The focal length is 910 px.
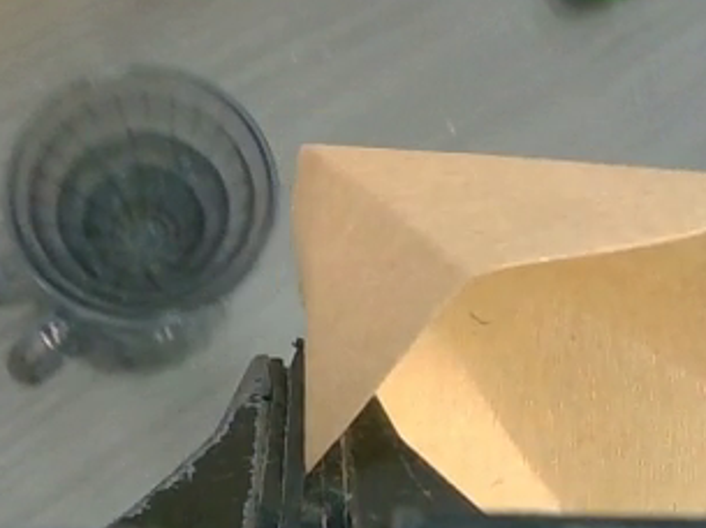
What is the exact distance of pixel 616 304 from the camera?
16.2cm

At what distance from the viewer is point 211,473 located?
9.3 cm

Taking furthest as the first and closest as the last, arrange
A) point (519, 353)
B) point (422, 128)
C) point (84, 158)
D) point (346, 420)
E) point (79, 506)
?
point (422, 128) > point (79, 506) > point (84, 158) > point (519, 353) > point (346, 420)

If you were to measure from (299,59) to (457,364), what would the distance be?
425 millimetres

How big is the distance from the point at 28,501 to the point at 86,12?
11.19 inches

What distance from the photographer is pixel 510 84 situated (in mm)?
597

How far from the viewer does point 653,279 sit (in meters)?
0.155

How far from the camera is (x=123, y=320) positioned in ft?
1.116

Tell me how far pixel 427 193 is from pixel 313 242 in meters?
0.019

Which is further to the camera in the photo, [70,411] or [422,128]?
[422,128]

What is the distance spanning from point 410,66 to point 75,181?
271 millimetres

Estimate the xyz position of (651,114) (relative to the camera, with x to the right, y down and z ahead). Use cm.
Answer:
(20.1, -10.1, 61.7)

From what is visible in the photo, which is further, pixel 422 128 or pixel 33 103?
pixel 422 128

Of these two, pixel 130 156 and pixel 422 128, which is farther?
pixel 422 128

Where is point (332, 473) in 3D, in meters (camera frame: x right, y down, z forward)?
(-0.002, 0.022, 0.093)

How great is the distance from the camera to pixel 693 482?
16.6 centimetres

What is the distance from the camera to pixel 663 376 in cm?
16.4

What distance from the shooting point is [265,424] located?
10.9cm

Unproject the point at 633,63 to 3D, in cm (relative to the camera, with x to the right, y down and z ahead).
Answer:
(19.0, -13.6, 62.3)

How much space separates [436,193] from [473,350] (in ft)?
0.170

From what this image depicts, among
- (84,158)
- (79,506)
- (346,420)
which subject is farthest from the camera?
(79,506)

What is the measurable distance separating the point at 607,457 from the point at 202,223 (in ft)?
0.851

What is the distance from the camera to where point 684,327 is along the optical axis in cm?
15.8
